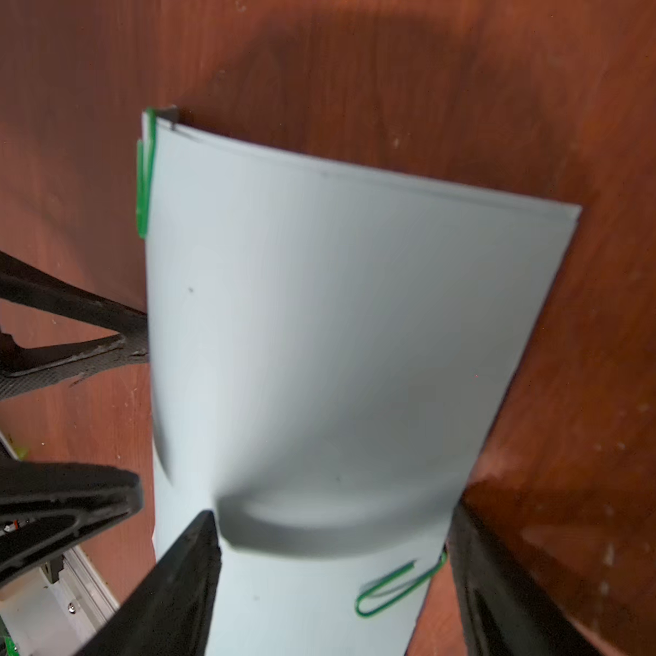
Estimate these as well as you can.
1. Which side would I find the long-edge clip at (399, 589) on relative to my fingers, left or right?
right
